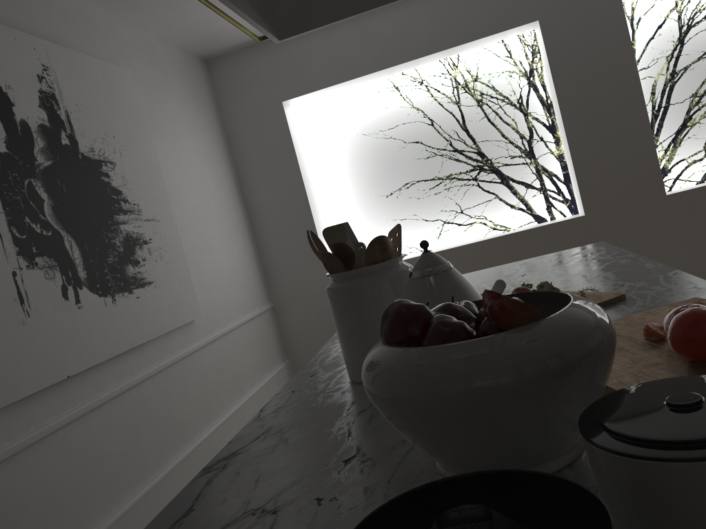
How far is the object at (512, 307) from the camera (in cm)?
60.2
